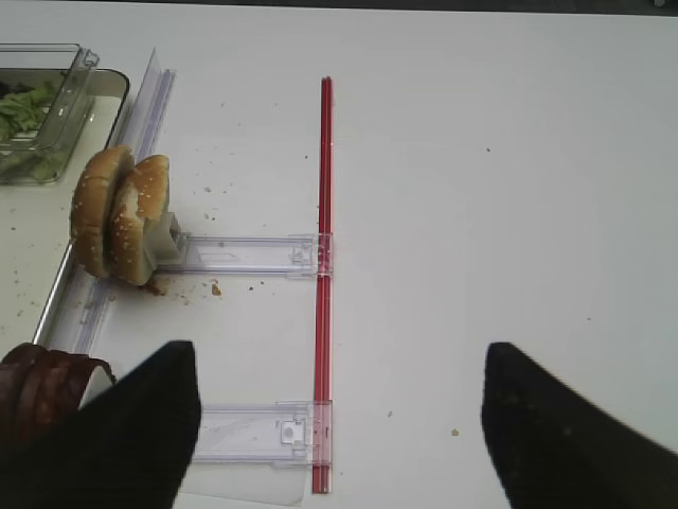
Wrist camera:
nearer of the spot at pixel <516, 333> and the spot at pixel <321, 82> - the spot at pixel <516, 333>
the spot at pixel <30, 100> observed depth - 48.8 cm
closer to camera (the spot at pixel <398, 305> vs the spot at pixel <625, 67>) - the spot at pixel <398, 305>
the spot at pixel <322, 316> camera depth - 37.6 cm
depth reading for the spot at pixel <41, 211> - 42.5 cm
